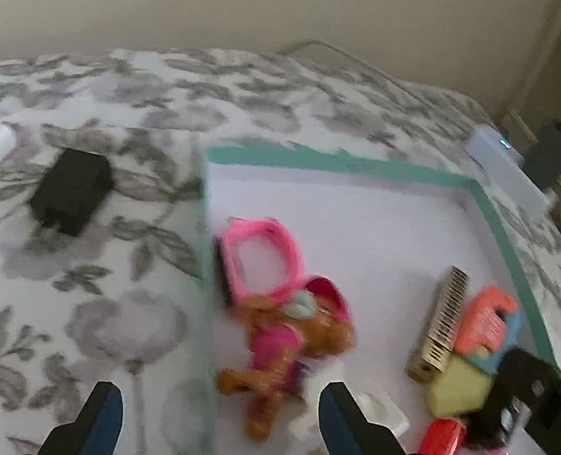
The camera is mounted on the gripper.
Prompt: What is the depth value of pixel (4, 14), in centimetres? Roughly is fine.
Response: About 34 cm.

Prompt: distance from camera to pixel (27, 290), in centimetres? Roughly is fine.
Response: Roughly 19 cm.

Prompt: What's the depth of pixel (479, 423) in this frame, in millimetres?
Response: The depth is 174 mm.

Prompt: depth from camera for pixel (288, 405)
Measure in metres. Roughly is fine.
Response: Looks like 0.18 m.

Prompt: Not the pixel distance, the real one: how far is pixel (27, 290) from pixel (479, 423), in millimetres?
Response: ~273 mm

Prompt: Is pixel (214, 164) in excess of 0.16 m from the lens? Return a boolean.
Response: True

